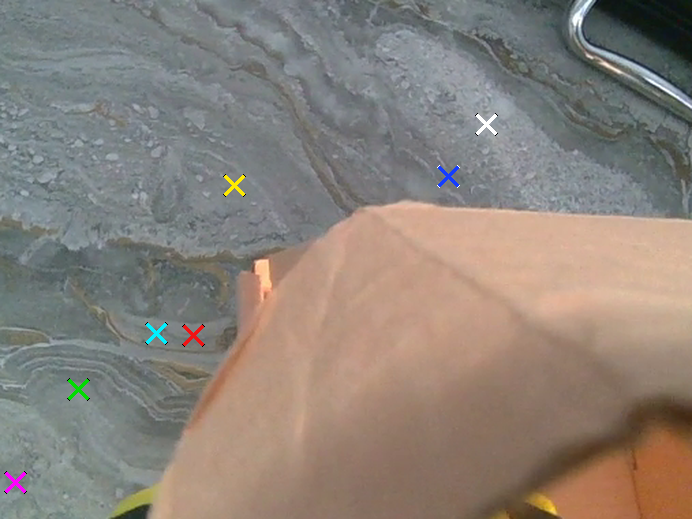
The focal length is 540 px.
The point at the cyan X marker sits 17 cm from the camera.
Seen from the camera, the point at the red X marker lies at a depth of 18 cm.
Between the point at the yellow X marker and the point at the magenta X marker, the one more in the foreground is the point at the magenta X marker.
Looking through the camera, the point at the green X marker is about 16 cm away.
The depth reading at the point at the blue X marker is 23 cm.
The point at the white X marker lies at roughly 24 cm from the camera.
